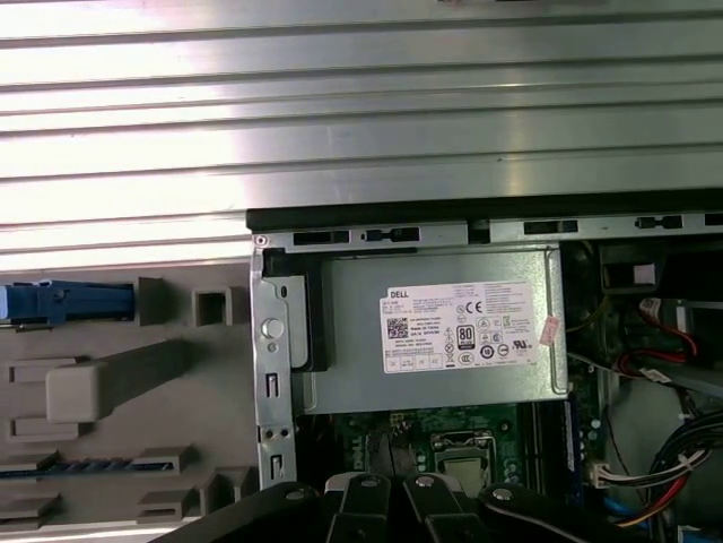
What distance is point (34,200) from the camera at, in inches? About 14.9 inches
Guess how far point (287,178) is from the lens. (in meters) About 0.383 meters
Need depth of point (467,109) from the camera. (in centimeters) About 38.8 centimeters
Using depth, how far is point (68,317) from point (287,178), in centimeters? About 19.6 centimeters
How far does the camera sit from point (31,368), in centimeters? About 35.8 centimeters
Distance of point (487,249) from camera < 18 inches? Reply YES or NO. YES
